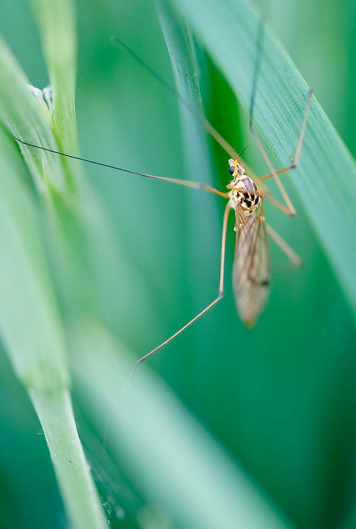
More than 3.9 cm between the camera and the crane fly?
yes
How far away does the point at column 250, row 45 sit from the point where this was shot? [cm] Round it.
4 cm
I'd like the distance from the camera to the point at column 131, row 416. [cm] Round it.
5 cm
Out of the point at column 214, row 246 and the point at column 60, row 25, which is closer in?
the point at column 60, row 25
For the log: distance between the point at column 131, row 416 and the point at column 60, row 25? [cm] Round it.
3 cm
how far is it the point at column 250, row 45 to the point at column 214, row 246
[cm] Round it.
2 cm
